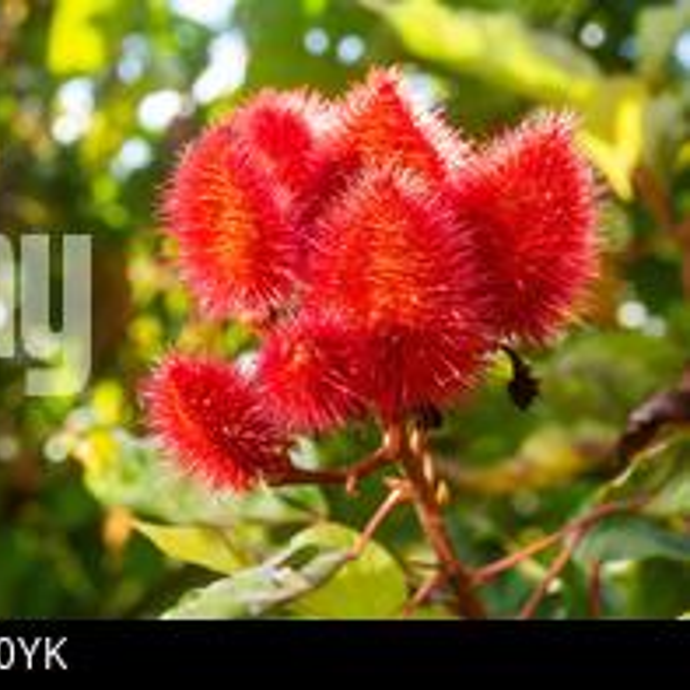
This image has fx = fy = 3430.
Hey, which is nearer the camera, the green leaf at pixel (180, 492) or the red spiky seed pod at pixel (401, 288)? The red spiky seed pod, by the look of it.
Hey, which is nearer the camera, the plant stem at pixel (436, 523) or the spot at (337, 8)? The plant stem at pixel (436, 523), by the look of it.
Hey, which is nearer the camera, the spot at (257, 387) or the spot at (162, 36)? The spot at (257, 387), by the look of it.
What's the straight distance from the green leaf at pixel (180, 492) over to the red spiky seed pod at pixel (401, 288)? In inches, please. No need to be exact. Estimated: 6 inches.
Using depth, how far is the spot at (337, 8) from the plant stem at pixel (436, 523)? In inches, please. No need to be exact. Just about 11 inches.
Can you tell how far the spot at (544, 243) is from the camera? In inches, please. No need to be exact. The depth is 23 inches.
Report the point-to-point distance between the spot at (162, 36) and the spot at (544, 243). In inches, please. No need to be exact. The distance is about 16 inches.
